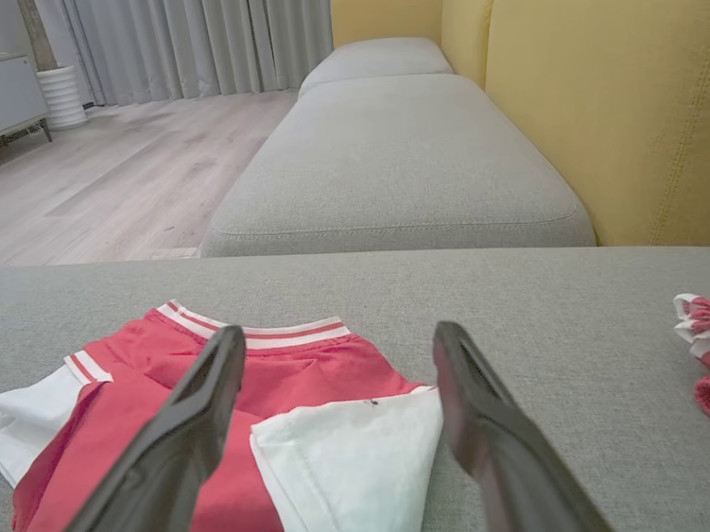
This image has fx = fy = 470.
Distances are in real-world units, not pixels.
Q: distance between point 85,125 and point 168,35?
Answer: roughly 37.1 inches
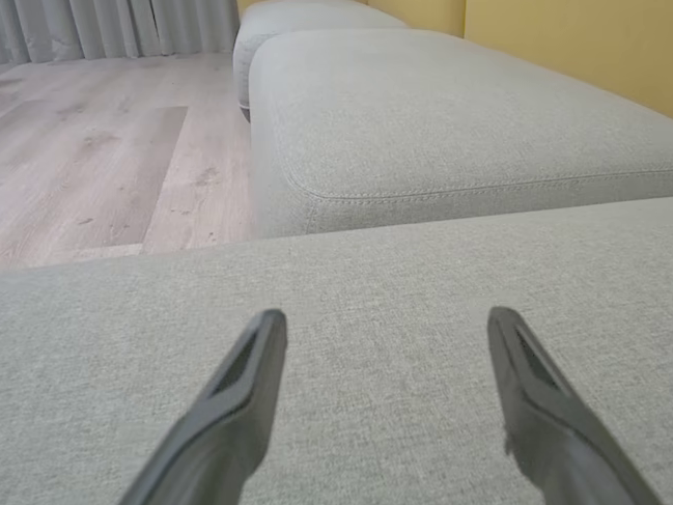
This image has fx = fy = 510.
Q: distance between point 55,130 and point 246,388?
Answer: roughly 85.2 inches
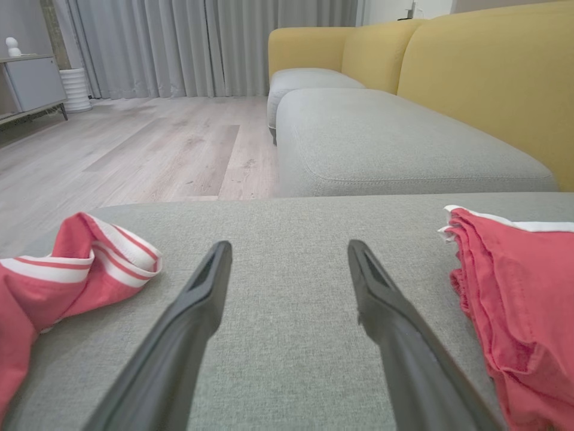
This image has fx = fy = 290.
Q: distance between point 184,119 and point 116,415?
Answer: roughly 105.5 inches
